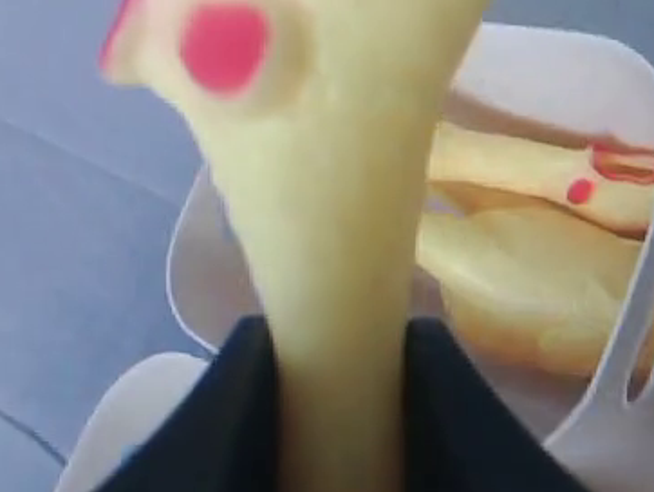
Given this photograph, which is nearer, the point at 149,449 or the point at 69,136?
the point at 149,449

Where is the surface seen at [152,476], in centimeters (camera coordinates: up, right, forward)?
(-2.0, -1.5, 8.1)

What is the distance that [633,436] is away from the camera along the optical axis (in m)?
0.343

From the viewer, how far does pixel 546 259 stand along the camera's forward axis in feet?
1.372

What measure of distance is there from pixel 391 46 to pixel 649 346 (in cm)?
28.9

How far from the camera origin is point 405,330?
0.366ft

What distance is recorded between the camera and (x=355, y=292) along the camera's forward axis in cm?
9.8

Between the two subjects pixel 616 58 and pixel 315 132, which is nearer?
pixel 315 132

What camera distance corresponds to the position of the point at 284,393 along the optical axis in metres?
0.102

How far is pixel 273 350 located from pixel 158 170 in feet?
1.763

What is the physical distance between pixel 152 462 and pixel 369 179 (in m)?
0.035

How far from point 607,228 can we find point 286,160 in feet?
1.221

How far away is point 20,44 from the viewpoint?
0.533m

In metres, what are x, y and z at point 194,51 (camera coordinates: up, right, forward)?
(0.021, -0.014, 0.094)

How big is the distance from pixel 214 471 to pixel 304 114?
0.118 ft

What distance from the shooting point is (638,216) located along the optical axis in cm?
42.3

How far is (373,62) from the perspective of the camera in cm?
9.2

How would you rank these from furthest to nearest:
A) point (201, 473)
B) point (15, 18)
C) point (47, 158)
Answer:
point (47, 158) → point (15, 18) → point (201, 473)

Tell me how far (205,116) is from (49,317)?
54.0 cm

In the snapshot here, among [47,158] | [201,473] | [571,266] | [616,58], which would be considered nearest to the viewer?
[201,473]

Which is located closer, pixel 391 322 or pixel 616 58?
pixel 391 322

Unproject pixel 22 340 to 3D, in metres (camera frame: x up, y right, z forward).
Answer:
(-0.061, -0.199, 0.597)

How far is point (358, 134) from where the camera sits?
94 mm
